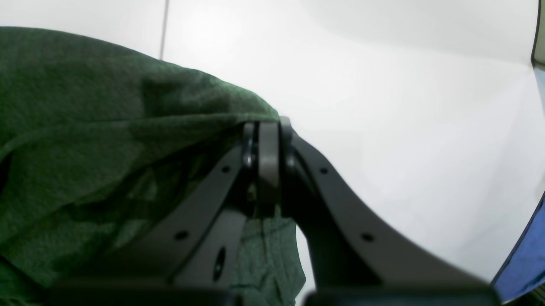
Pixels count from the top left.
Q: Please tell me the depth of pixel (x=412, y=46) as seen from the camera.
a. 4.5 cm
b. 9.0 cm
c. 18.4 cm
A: c. 18.4 cm
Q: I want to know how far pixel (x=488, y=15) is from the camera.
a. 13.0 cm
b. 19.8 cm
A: b. 19.8 cm
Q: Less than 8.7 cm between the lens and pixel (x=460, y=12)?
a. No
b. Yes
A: a. No
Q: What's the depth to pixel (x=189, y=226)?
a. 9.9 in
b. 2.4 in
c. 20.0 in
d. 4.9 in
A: b. 2.4 in
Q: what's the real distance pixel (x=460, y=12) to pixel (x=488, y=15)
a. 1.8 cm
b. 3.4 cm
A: b. 3.4 cm
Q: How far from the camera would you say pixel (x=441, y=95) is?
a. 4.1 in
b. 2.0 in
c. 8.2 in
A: c. 8.2 in
